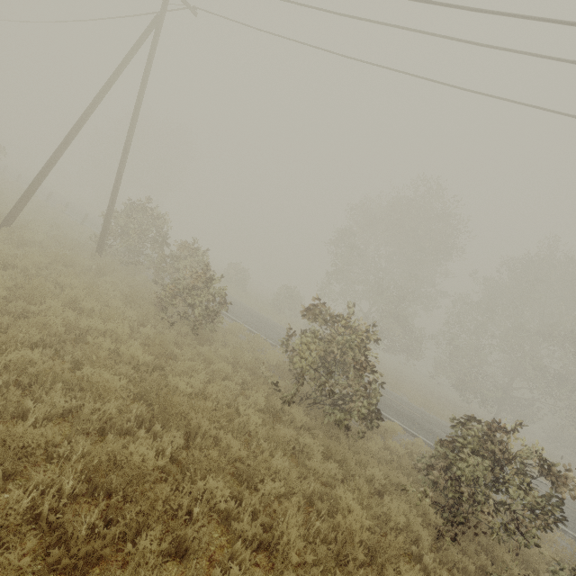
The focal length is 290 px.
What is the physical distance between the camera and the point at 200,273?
9.50 m

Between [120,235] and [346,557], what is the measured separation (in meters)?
15.6

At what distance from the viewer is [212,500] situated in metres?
3.92

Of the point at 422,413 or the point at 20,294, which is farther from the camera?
the point at 422,413

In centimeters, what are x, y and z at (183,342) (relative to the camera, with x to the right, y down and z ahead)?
(-324, 168, 889)

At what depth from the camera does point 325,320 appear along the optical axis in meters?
8.21

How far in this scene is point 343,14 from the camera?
8727mm

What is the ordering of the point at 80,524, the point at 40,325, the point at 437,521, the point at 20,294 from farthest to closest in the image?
1. the point at 20,294
2. the point at 437,521
3. the point at 40,325
4. the point at 80,524

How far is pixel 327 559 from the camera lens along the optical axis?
3977 millimetres

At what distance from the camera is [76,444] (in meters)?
3.84

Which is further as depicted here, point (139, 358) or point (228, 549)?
point (139, 358)

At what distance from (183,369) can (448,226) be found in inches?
1049

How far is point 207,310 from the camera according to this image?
10656 mm

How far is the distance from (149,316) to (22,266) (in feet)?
11.6

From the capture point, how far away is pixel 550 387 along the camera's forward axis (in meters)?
22.2

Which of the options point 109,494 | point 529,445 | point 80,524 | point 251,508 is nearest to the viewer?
point 80,524

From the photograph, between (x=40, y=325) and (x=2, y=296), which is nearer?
(x=40, y=325)

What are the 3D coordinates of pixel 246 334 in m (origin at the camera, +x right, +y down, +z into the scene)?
(-2.08, 2.30, 14.29)

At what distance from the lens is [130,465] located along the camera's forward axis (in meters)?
3.58

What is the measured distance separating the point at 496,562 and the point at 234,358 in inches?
307
